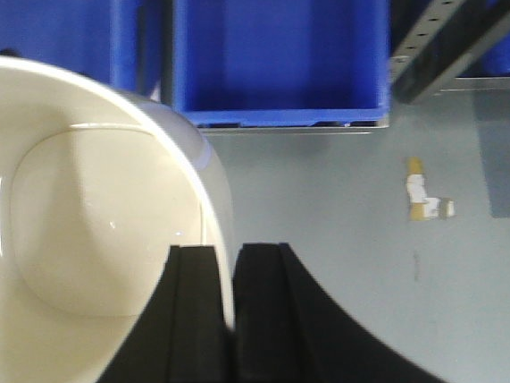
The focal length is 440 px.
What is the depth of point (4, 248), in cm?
17.9
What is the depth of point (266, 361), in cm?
7.4
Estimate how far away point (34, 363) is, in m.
0.158
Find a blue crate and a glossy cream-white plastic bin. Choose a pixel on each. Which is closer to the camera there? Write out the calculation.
Blue crate: at (288, 56), depth ≈ 90.4 cm
Glossy cream-white plastic bin: at (74, 180), depth ≈ 18.7 cm
Depths: 18.7 < 90.4
Closer to the camera: glossy cream-white plastic bin
